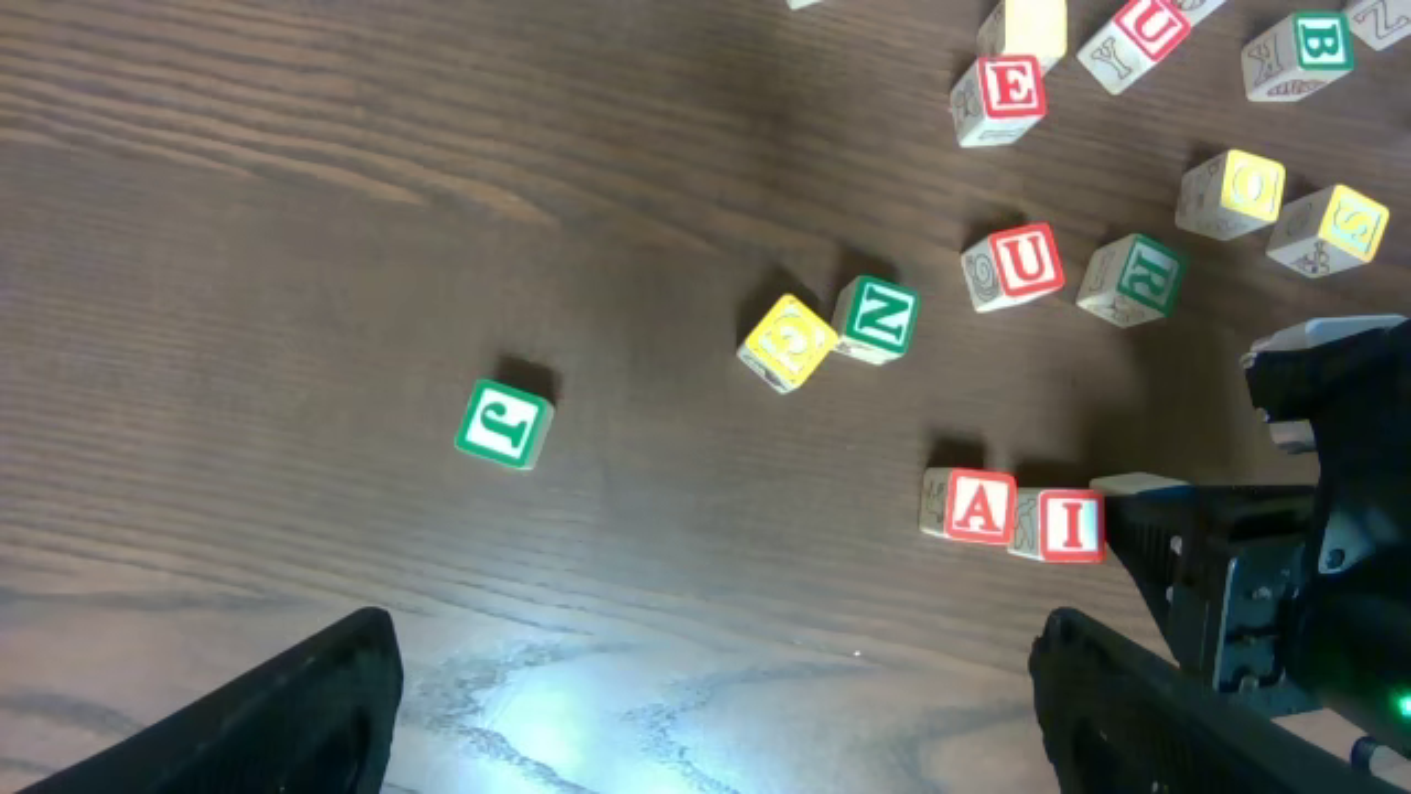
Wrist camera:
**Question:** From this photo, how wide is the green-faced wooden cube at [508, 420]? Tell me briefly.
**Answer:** 1.3 inches

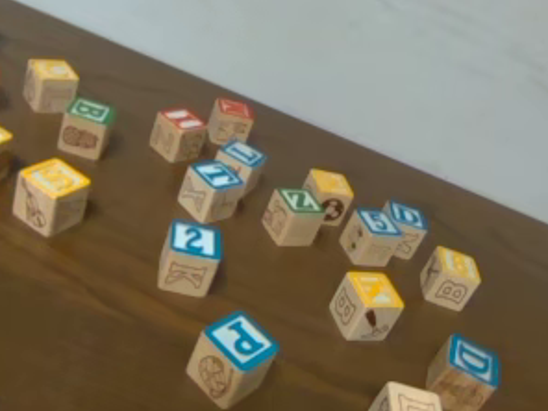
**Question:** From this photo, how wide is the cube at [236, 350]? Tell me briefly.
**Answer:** 1.6 inches

